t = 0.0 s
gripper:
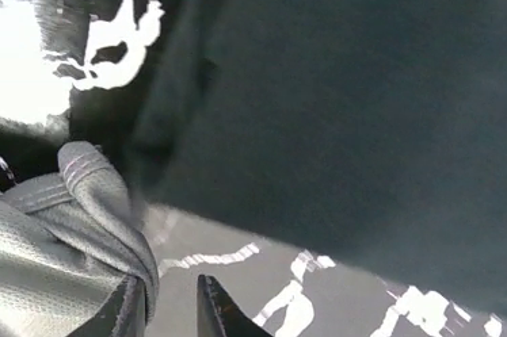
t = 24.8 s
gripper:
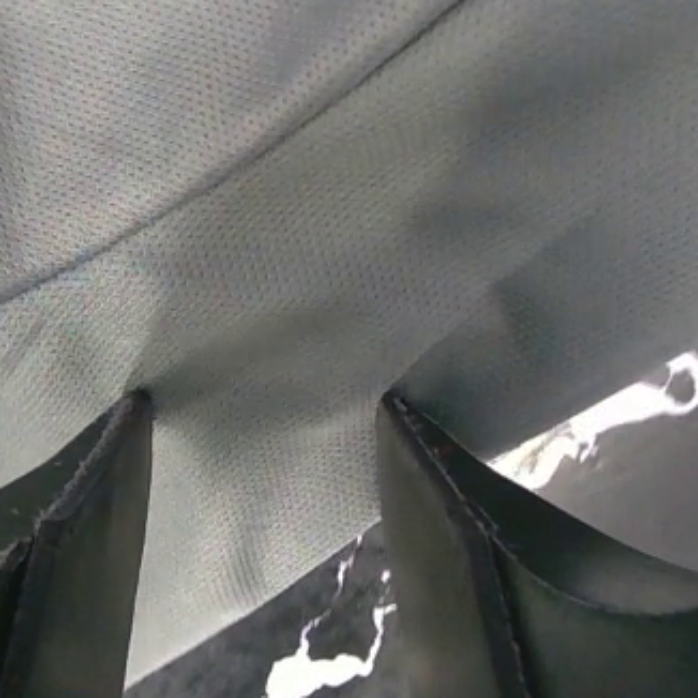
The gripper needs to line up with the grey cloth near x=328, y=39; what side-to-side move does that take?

Right 1.0cm.

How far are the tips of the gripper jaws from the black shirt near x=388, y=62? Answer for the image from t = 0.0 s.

7.9cm.

